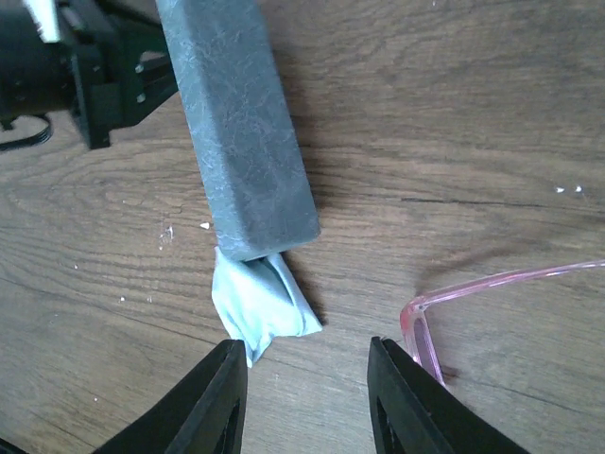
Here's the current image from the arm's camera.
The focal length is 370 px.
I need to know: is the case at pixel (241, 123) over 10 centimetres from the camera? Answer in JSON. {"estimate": true}
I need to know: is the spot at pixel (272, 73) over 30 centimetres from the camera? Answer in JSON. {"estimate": false}
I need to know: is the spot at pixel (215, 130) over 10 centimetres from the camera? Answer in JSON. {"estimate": true}
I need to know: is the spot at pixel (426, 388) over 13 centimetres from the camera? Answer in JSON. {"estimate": false}
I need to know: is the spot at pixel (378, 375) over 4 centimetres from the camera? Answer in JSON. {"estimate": true}
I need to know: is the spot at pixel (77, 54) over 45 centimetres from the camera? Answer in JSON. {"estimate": false}
